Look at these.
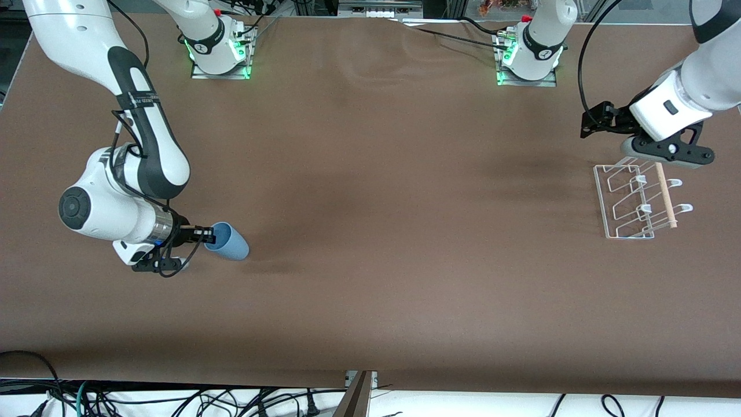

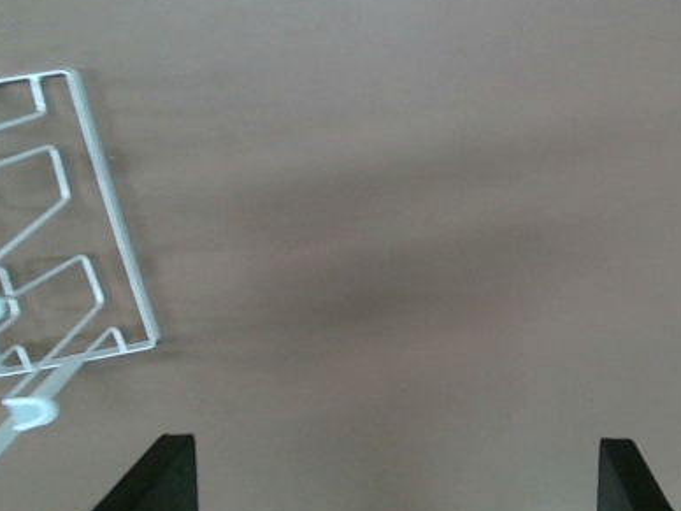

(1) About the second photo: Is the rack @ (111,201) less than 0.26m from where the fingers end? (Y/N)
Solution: N
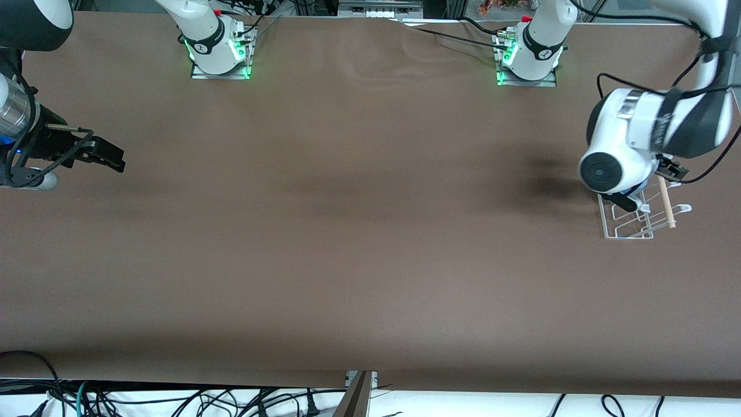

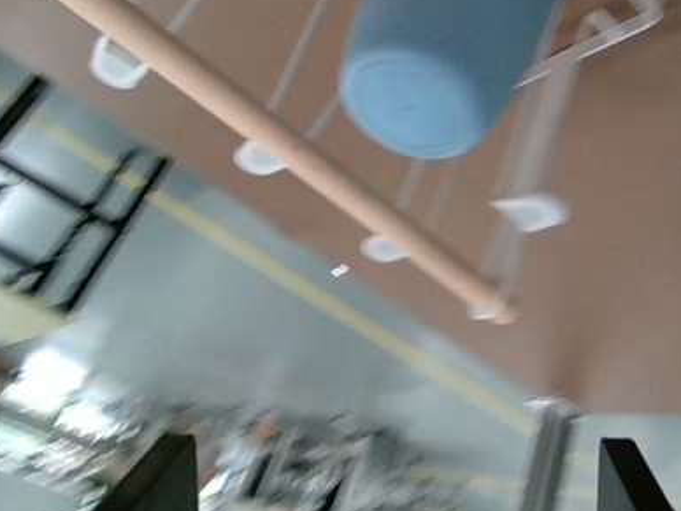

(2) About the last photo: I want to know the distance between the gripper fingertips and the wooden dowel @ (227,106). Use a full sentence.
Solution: Distance from the claw tips to the wooden dowel @ (227,106) is estimated at 0.143m.
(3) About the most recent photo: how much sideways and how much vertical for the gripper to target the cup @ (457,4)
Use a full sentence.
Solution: Depth aside, aligning with the cup @ (457,4) needs a move of 0.015m right and 0.121m up.
